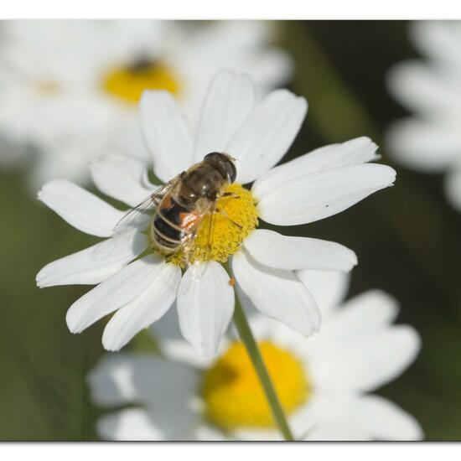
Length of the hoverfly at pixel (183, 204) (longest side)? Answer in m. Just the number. 0.01
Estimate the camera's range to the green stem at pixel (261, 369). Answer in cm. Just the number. 14
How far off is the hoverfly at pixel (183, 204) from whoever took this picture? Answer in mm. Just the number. 144
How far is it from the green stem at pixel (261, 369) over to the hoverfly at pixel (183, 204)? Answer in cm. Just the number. 2
